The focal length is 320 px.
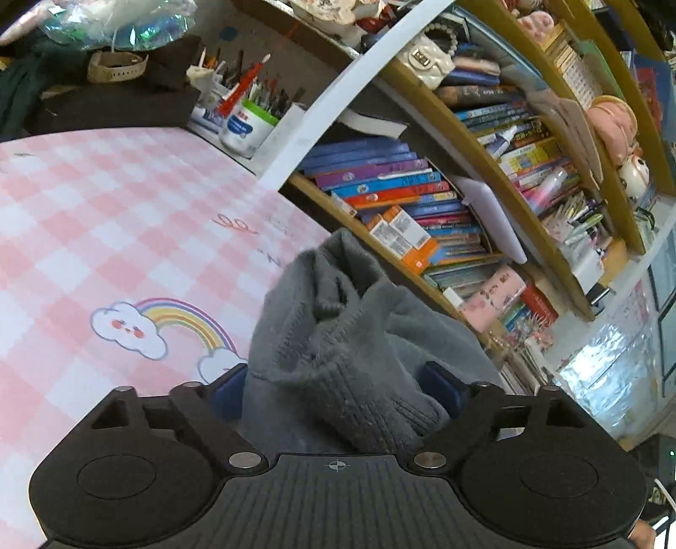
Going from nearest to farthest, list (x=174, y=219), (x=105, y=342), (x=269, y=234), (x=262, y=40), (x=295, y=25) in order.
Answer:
(x=105, y=342), (x=174, y=219), (x=269, y=234), (x=295, y=25), (x=262, y=40)

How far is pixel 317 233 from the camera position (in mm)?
506

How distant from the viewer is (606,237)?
0.70 metres

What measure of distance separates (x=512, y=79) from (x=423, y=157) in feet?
0.96

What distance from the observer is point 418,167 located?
60.8 centimetres

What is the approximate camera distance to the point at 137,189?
221 mm

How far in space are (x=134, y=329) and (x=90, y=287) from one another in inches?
1.34

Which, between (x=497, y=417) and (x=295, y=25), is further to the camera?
(x=295, y=25)

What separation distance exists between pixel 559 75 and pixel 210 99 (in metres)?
0.76

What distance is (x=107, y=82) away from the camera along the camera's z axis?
254mm

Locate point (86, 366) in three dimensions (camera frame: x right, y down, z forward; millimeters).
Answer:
(-105, 32, 98)

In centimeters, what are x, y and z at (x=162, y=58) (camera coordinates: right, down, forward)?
(-25.6, -33.7, 30.8)

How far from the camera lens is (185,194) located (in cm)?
28.1

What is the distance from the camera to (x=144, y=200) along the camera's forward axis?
0.712 feet

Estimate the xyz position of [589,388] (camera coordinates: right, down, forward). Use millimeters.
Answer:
(1473, 572, 1357)

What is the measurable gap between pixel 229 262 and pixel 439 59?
0.53 m

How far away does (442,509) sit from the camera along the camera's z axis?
45mm

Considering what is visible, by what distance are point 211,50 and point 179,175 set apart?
52.0cm

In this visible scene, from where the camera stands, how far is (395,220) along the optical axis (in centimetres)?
59.2

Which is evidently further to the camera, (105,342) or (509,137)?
(509,137)

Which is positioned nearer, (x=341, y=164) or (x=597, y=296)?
(x=341, y=164)

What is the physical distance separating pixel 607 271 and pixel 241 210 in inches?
39.23

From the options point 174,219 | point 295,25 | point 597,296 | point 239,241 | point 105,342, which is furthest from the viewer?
point 597,296
